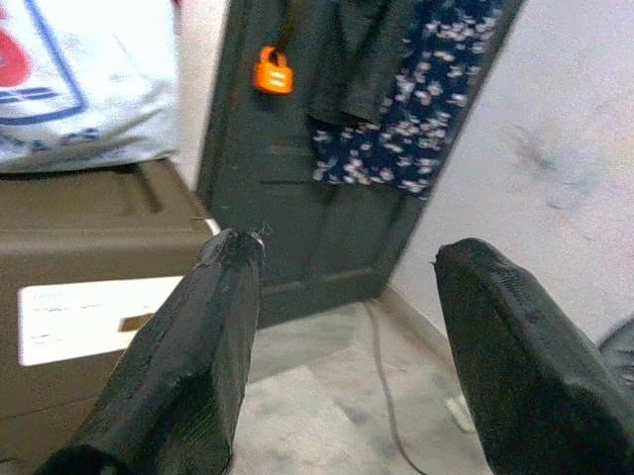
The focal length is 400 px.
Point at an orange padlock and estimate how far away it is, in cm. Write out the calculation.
Position in the image: (274, 72)
Opposite edges: (254, 70), (291, 70)
Apparent size = 291 - 254 = 37 px
Actual size ≈ 7.0 cm
Depth = focal length × actual size / apparent size = 400 × 7.0 / 37 = 75.7 cm
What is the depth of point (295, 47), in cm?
77.5
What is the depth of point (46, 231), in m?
0.253
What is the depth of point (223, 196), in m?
0.869
